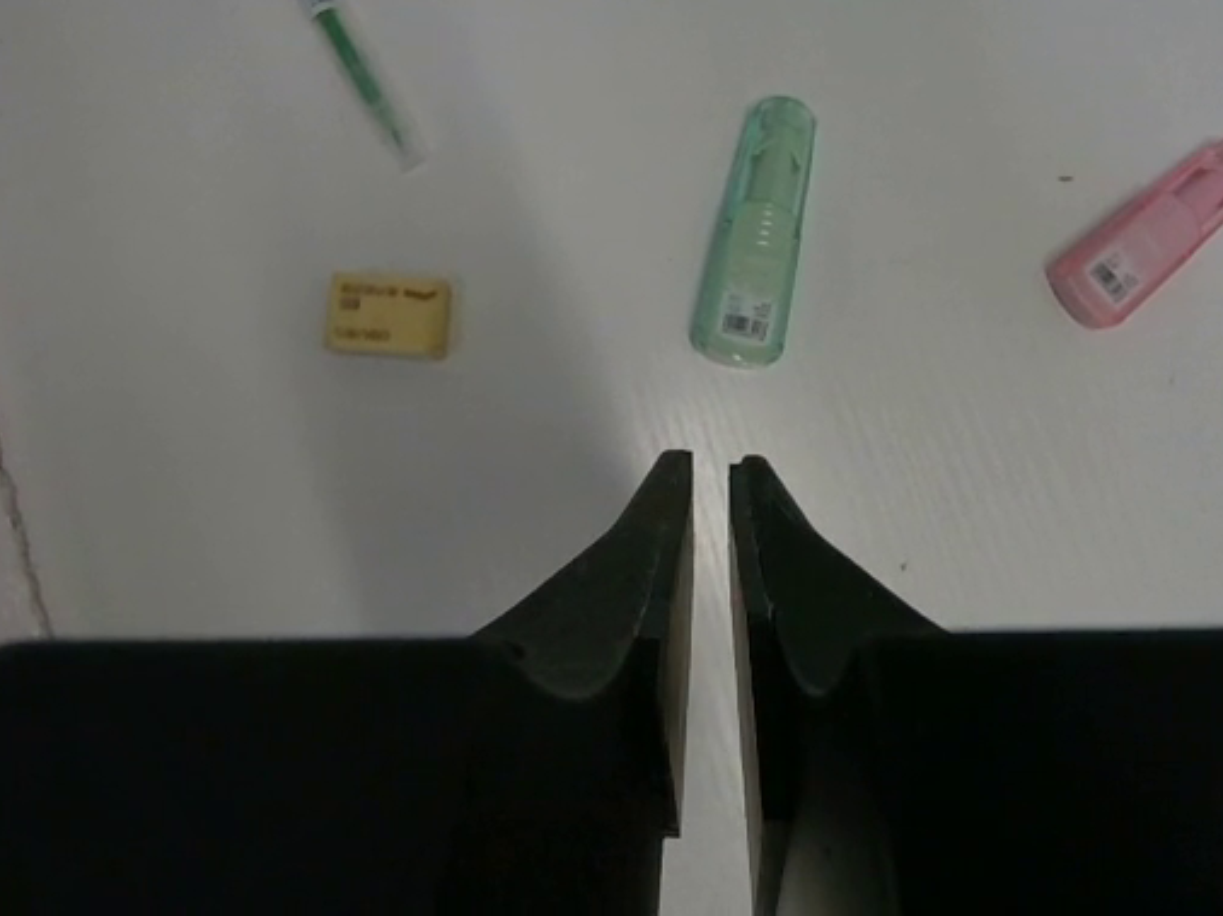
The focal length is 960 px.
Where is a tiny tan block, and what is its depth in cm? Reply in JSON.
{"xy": [378, 312], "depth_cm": 27.0}
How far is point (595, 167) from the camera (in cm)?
29.4
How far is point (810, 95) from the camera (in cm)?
30.6
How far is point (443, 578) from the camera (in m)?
0.271
